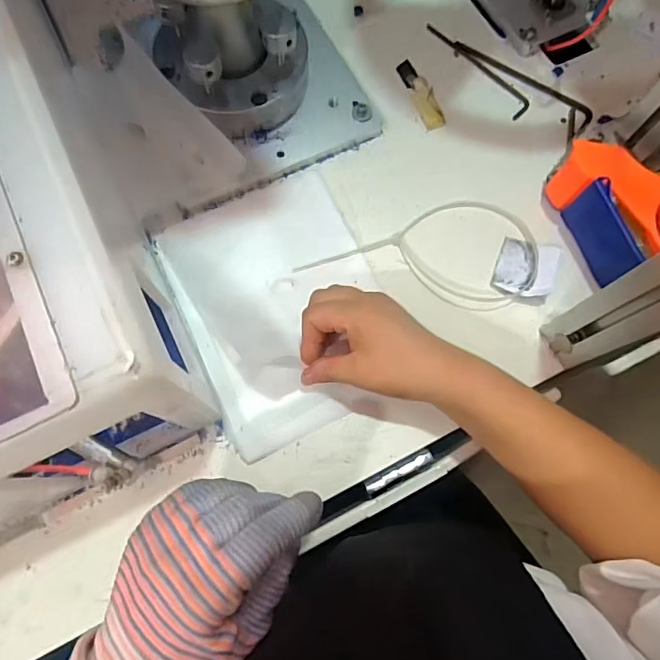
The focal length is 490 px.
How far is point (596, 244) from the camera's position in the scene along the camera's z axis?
1.399 feet

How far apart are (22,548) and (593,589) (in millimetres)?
402

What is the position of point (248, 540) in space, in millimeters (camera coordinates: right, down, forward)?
(-43, 110, 259)

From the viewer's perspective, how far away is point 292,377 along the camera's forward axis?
406 mm

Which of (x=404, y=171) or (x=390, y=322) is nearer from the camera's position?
(x=390, y=322)

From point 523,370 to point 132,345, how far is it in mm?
315

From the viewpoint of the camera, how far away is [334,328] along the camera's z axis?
1.168 feet

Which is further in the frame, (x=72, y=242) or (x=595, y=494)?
(x=595, y=494)

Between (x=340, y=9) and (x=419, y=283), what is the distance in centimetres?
31.7

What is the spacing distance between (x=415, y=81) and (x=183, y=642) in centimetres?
50.0

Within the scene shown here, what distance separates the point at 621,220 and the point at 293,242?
10.50 inches

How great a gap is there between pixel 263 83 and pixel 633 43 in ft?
1.282

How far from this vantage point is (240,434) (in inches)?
15.07

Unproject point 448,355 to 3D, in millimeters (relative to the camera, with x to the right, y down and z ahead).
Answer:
(82, 17, 340)

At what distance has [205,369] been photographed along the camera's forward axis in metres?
0.397

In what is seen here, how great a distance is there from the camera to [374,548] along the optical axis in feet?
1.009

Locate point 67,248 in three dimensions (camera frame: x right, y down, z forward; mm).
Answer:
(-125, -39, 228)

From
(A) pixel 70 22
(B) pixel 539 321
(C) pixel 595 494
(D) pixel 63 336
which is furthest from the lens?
(A) pixel 70 22

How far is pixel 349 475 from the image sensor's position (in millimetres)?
387

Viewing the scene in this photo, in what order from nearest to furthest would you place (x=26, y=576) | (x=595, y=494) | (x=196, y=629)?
(x=196, y=629) → (x=595, y=494) → (x=26, y=576)

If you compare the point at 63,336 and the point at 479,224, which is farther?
the point at 479,224

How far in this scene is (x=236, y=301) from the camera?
0.415 metres

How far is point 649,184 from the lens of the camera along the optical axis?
0.394 m
